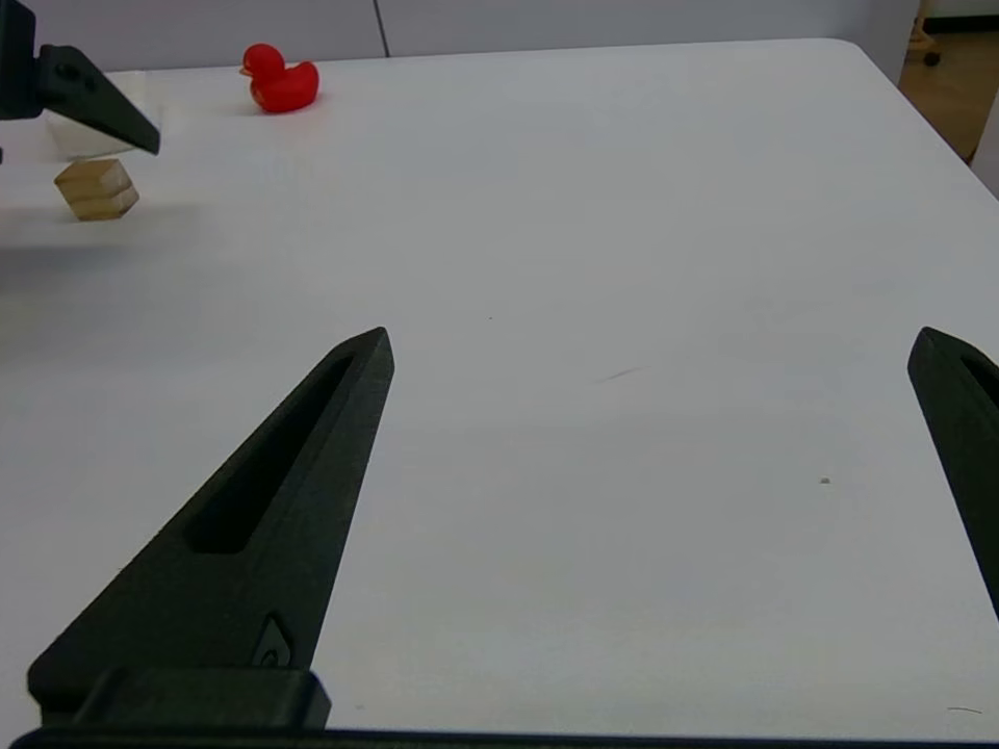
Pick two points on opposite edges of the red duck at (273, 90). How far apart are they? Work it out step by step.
Real span: about 4.6 cm
Opposite edges: (264, 112), (286, 63)
Apparent span = sqrt((286 - 264)^2 + (112 - 63)^2) = 54 px
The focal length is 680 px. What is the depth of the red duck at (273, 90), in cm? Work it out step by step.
Distance = focal length * real span / apparent span = 680 * 4.6 / 54 = 57.9 cm
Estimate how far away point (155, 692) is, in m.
0.064
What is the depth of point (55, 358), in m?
0.353
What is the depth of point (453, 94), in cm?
60.6
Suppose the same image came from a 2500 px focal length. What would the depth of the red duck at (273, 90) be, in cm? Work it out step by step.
Distance = focal length * real span / apparent span = 2500 * 4.6 / 54 = 213.0 cm
